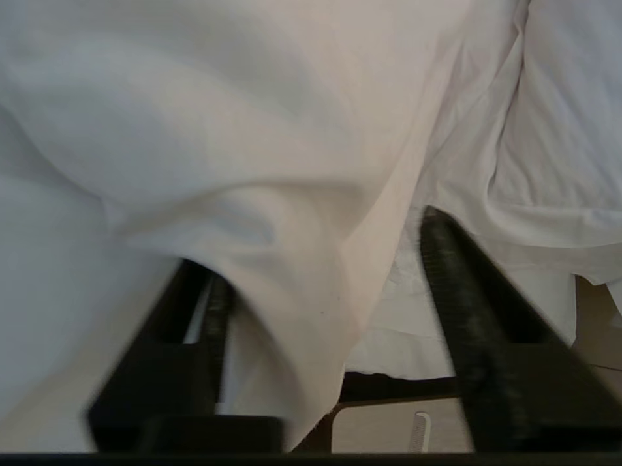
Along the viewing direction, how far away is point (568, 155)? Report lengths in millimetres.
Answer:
357 millimetres.
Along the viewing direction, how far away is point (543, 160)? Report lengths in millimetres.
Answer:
365 millimetres.
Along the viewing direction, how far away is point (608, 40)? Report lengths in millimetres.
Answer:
343 millimetres.
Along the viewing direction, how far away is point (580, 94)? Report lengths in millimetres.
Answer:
351 millimetres.
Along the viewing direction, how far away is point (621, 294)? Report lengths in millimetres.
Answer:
577 millimetres.
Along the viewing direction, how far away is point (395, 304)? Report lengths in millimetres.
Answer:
427 millimetres.
